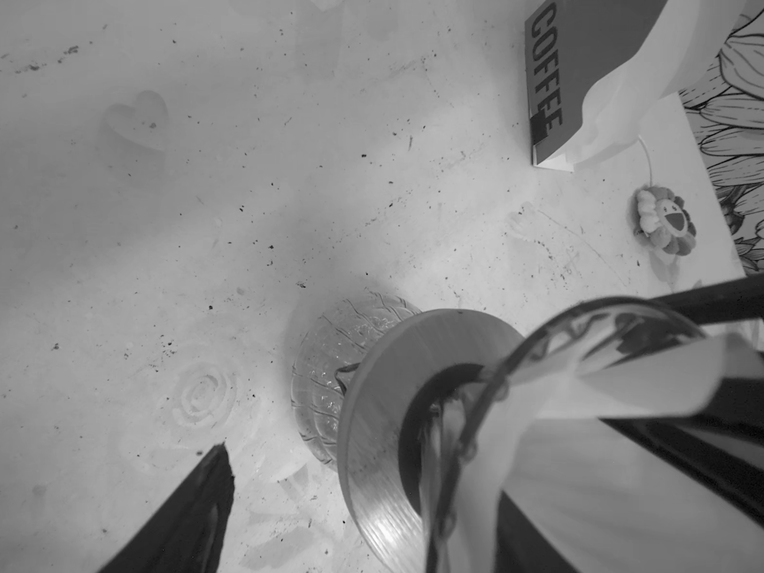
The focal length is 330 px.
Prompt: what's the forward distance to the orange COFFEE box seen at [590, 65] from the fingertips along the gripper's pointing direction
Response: 213 millimetres

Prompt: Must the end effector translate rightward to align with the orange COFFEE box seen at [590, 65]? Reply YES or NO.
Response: YES

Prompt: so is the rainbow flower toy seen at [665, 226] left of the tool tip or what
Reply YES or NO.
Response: NO

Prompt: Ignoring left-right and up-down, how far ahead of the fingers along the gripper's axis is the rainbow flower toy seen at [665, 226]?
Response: 243 millimetres

